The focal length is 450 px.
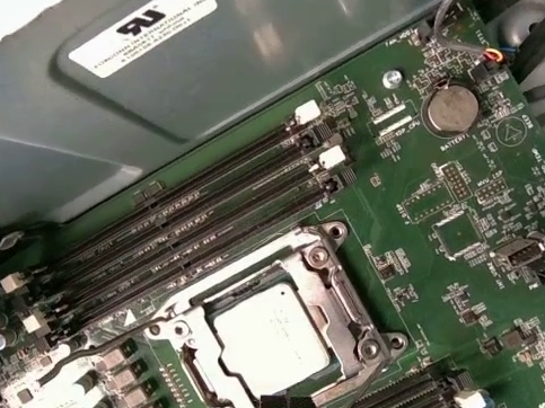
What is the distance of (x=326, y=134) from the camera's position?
0.180 m

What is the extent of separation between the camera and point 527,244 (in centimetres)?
18.1

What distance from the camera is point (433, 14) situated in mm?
194

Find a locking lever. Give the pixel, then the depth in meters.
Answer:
(357, 395), 0.187 meters

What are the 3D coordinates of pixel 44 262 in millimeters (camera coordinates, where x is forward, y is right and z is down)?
(205, -108, 27)

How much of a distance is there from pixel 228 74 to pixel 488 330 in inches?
6.05

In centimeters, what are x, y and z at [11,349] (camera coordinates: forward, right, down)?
(20.6, -12.6, 7.1)

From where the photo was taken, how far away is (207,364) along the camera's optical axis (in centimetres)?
19.3

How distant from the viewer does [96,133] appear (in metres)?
0.128

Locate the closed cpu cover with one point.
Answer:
(335, 308)

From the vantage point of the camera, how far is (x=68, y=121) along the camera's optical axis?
0.363 feet

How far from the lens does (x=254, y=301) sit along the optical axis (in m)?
0.191

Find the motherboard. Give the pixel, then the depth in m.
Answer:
(457, 231), 0.195 m

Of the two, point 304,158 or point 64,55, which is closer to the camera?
point 64,55

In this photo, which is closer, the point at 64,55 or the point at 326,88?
the point at 64,55

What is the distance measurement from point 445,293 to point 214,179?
0.113 meters

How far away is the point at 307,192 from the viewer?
0.641ft

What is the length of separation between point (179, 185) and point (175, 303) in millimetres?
54

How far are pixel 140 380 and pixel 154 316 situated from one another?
3.2cm

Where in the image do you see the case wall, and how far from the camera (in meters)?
(17, 118), 0.097 meters
